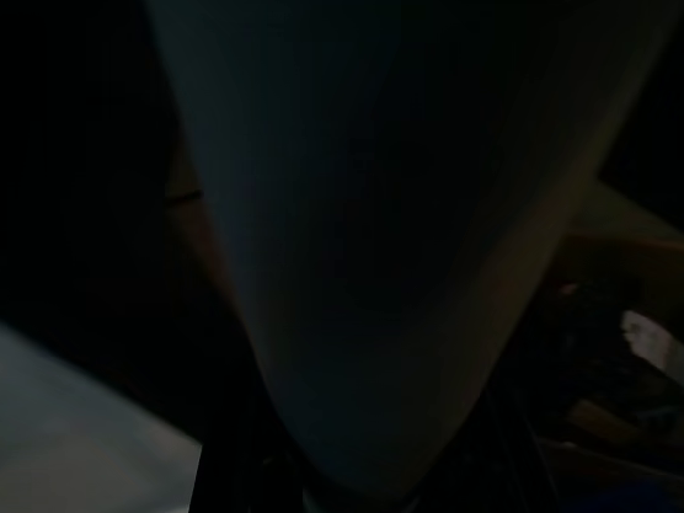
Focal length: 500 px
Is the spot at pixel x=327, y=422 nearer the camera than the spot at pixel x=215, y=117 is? nope
